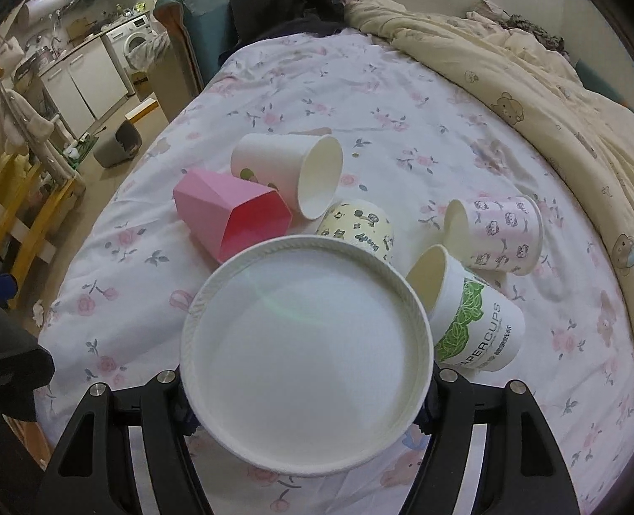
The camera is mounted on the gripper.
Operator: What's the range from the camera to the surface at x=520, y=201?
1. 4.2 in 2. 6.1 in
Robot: 2. 6.1 in
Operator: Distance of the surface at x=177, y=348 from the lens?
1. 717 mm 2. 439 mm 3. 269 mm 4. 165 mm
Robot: 4. 165 mm
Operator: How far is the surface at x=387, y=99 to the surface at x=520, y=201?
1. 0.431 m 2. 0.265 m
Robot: 2. 0.265 m
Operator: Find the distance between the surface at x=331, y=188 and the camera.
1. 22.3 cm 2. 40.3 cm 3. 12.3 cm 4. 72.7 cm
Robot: 1. 22.3 cm
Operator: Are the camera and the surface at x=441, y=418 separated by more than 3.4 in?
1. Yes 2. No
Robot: 2. No
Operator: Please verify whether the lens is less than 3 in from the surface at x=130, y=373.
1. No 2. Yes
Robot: 1. No
